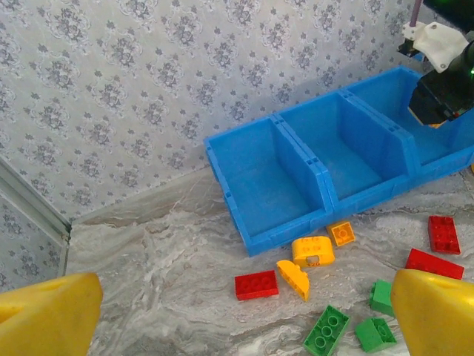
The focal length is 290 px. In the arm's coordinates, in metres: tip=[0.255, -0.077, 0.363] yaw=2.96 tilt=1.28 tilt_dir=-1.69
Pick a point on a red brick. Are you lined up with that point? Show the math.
Red brick: at (257, 285)
Going straight down, the gripper lands: below the picture
Error right in the picture ≈ -0.051 m
Error up in the picture ≈ 0.171 m
Picture right, in the arm's axes = (cos(yaw), sin(yaw)) = (cos(2.96), sin(2.96)) = (-0.984, 0.181)
Picture up, in the arm's axes = (-sin(yaw), cos(yaw)) = (-0.181, -0.984)
Move = error right * picture right + error up * picture up = -0.051 * (-0.984, 0.181) + 0.171 * (-0.181, -0.984) = (0.019, -0.177) m
New position = tip + move = (0.255, -0.077) + (0.019, -0.177) = (0.274, -0.254) m
Distance to move = sqrt(0.019^2 + (-0.177)^2) = 0.178 m
Lined up (within 0.02 m)? 0.178 >= 0.02, so no
